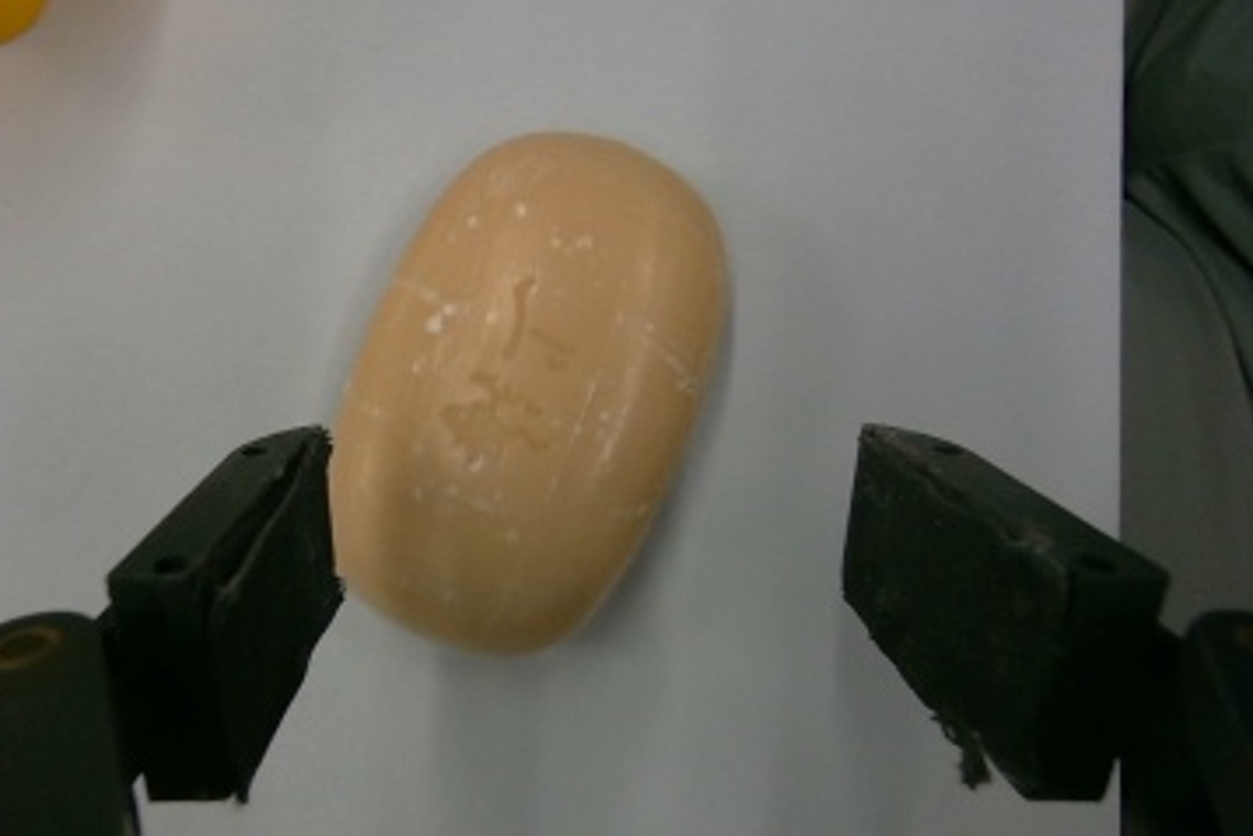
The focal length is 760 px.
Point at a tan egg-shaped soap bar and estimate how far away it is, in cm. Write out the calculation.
Location: (526, 386)
Edge pixels: (429, 635), (625, 144)
Size in pixels = √((625 − 429)² + (635 − 144)²) = 529 px
True size ≈ 8.8 cm
Distance from the camera = focal length × true size / size in pixels = 760 × 8.8 / 529 = 12.6 cm
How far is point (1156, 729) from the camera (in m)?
0.063
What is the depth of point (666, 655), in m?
0.141
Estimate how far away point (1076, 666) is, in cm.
6.4
